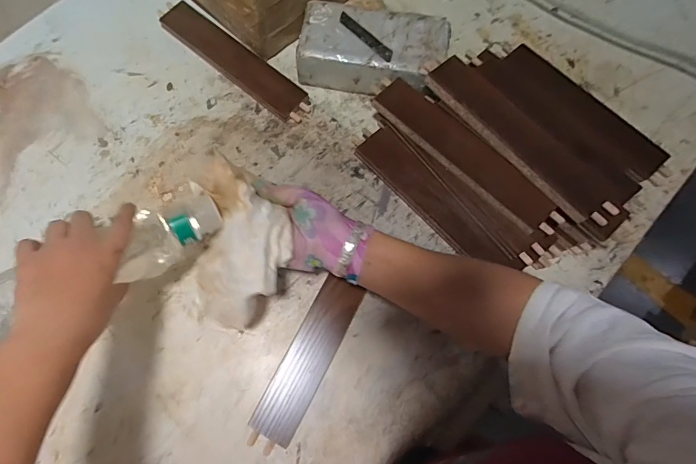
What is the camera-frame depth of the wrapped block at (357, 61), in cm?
53.6
